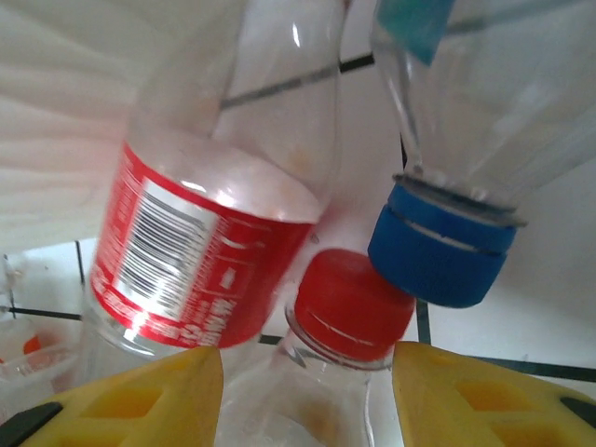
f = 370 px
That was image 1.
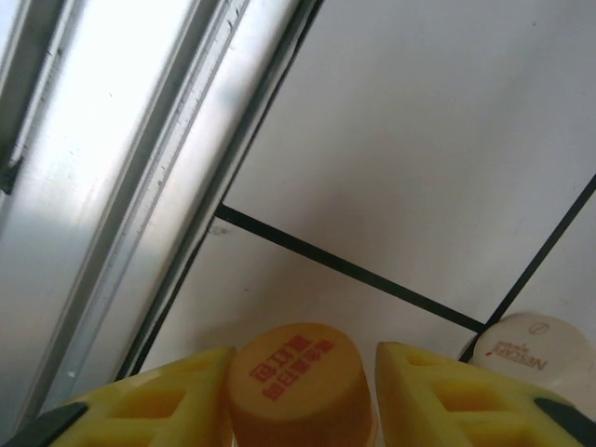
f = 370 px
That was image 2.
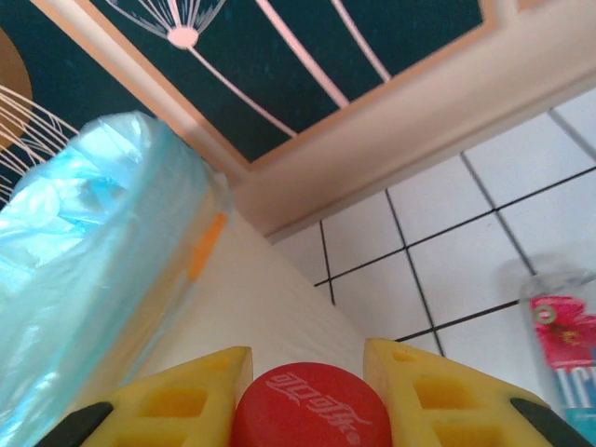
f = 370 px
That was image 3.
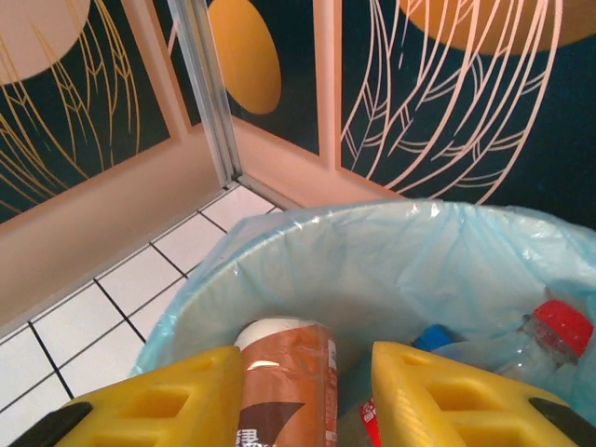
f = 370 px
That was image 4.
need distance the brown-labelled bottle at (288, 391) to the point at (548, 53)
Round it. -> About 32 centimetres.
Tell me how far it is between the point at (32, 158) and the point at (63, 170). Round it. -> About 4 centimetres.
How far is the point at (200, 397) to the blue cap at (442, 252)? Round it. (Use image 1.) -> About 6 centimetres.
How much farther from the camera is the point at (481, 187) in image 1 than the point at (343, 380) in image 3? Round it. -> 3 centimetres.
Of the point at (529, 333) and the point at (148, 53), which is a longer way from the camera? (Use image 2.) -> The point at (529, 333).
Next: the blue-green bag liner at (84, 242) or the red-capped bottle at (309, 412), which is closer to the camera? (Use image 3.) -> The red-capped bottle.
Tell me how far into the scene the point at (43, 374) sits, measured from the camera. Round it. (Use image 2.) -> About 10 centimetres.
